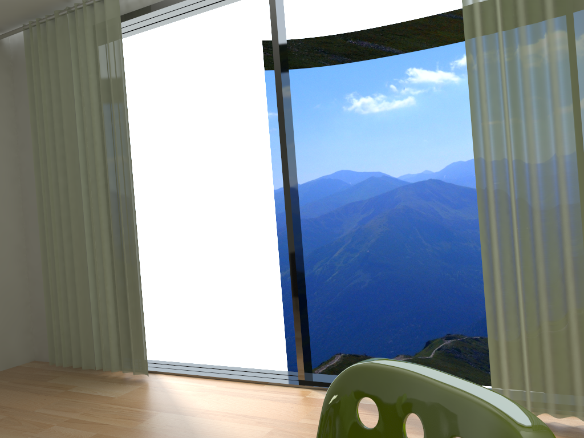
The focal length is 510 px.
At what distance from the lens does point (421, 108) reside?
867 cm

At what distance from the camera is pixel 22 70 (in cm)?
403

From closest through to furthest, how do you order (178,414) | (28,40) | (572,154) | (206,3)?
(572,154) → (178,414) → (206,3) → (28,40)

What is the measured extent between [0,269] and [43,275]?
0.40 metres

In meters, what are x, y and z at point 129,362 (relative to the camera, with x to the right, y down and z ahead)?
(-1.10, 0.98, 3.44)

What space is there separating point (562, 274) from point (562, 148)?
0.55 m

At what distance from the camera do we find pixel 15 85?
408 centimetres

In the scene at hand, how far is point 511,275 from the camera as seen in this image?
2303 millimetres

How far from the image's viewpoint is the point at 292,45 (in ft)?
30.1

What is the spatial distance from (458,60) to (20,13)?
677 centimetres

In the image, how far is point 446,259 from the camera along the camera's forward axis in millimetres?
8581

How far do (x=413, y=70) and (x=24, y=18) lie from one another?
6478 mm

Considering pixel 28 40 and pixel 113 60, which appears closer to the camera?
pixel 113 60

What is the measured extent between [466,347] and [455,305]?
0.71 meters

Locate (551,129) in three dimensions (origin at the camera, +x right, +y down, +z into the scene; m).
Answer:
(1.14, -0.39, 2.21)

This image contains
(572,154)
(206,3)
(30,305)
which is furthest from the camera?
(30,305)

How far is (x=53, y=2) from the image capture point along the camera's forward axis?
3562 millimetres

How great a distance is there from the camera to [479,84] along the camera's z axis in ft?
7.71

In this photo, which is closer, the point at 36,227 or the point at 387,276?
the point at 36,227

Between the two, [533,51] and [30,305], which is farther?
[30,305]

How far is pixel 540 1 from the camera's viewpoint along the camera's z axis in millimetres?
2214

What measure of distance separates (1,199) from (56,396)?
5.57 ft

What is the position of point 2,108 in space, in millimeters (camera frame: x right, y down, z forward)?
(-2293, -879, 4006)
